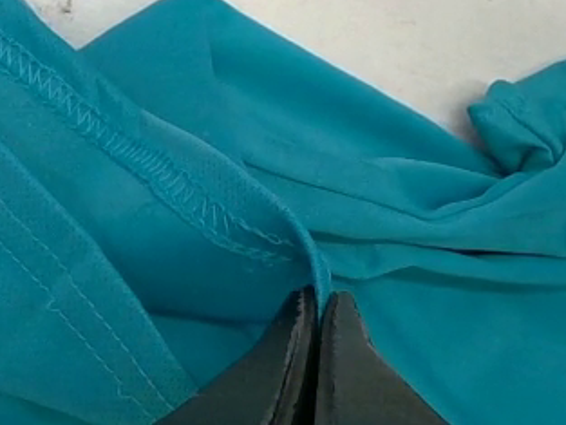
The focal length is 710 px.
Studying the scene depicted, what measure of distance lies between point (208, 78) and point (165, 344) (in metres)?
0.100

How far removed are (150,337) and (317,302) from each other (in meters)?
0.078

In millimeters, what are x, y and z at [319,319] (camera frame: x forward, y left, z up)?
(124, -6, -19)

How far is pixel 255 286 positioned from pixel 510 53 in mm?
201

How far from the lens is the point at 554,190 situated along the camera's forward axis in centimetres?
29.4

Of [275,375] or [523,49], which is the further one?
[523,49]

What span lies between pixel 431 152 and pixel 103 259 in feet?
0.501

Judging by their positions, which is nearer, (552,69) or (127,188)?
(127,188)

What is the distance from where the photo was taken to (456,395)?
0.277 metres

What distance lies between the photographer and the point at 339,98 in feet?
0.927

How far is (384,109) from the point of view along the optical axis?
0.288 meters

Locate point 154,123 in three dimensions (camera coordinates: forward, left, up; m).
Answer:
(0.203, 0.035, 0.025)

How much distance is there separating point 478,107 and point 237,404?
0.247 metres

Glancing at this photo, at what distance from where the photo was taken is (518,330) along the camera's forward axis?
0.966 ft

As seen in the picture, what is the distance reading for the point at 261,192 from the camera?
190 mm

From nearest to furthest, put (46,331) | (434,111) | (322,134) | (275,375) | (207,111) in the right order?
(275,375), (46,331), (207,111), (322,134), (434,111)

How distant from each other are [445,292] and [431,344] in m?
0.023

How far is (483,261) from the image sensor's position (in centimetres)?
28.7

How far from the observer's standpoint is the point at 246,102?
0.271 metres

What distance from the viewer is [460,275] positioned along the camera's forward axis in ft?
0.925

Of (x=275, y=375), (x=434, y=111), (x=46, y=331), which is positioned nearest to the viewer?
(x=275, y=375)

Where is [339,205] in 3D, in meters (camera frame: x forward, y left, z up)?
(0.261, -0.021, 0.003)

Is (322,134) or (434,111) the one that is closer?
(322,134)
